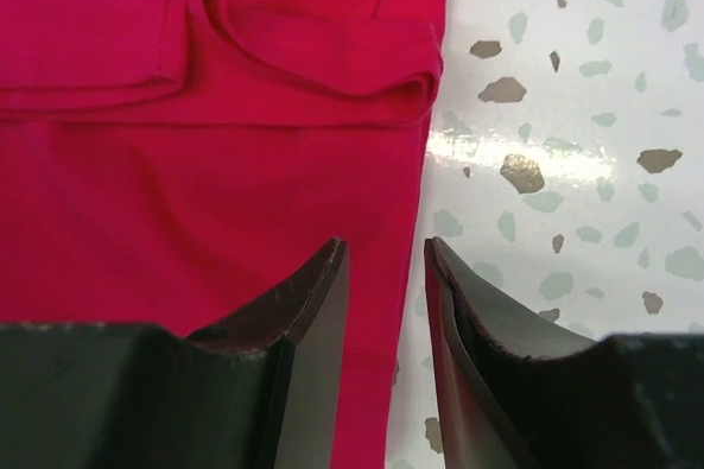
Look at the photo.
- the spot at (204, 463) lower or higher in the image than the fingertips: lower
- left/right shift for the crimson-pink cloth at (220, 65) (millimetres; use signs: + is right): -69
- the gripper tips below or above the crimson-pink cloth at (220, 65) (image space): below
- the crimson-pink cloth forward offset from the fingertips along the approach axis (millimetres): 82
